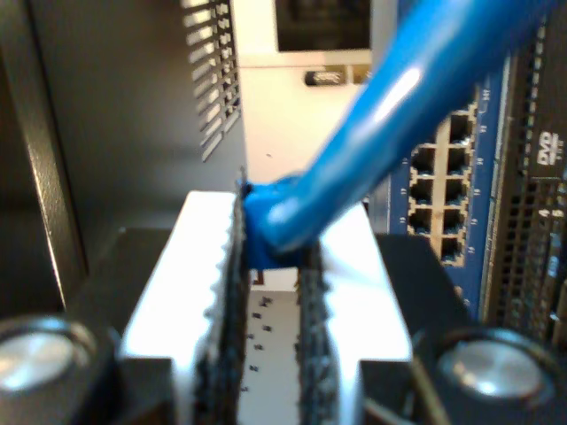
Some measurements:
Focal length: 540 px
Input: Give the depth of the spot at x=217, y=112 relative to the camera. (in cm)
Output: 51.3 centimetres
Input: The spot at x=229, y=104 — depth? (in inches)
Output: 21.6 inches
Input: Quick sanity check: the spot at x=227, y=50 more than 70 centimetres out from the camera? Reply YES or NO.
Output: NO
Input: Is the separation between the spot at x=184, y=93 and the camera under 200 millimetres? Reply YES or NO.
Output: NO
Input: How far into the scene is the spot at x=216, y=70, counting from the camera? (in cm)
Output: 50.5 centimetres
